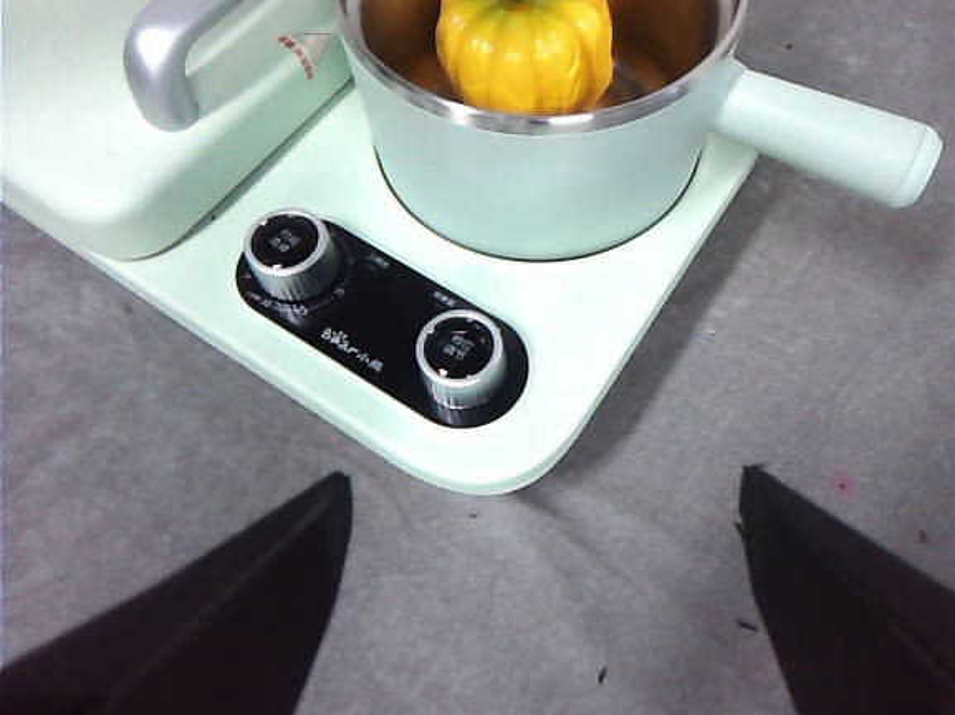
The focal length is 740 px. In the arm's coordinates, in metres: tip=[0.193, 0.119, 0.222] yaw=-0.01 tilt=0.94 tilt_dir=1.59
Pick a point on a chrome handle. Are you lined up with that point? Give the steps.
Chrome handle: at (163, 35)
Spot straight below the gripper: (564, 671)
Offset right in the picture ~ -0.149 m
Offset up in the picture ~ 0.204 m
Picture right, in the arm's axes = (cos(yaw), sin(yaw)) = (cos(-0.01), sin(-0.01)) = (1.000, -0.010)
Picture up, in the arm's axes = (-sin(yaw), cos(yaw)) = (0.010, 1.000)
Move = offset right * picture right + offset up * picture up = -0.149 * (1.000, -0.010) + 0.204 * (0.010, 1.000) = (-0.147, 0.205) m
New position = tip + move = (0.193, 0.119) + (-0.147, 0.205) = (0.046, 0.324) m
Distance to move = sqrt((-0.147)**2 + 0.205**2) = 0.252 m
Lined up (within 0.02 m)? 0.252 >= 0.02, so no
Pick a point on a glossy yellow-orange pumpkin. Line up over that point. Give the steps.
Glossy yellow-orange pumpkin: at (523, 27)
Spot straight below the gripper: (564, 671)
Offset right in the picture ~ -0.012 m
Offset up in the picture ~ 0.231 m
Picture right, in the arm's axes = (cos(yaw), sin(yaw)) = (cos(-0.01), sin(-0.01)) = (1.000, -0.010)
Picture up, in the arm's axes = (-sin(yaw), cos(yaw)) = (0.010, 1.000)
Move = offset right * picture right + offset up * picture up = -0.012 * (1.000, -0.010) + 0.231 * (0.010, 1.000) = (-0.010, 0.231) m
New position = tip + move = (0.193, 0.119) + (-0.010, 0.231) = (0.183, 0.350) m
Distance to move = sqrt((-0.010)**2 + 0.231**2) = 0.231 m
Already lined up (within 0.02 m)? 0.231 >= 0.02, so no
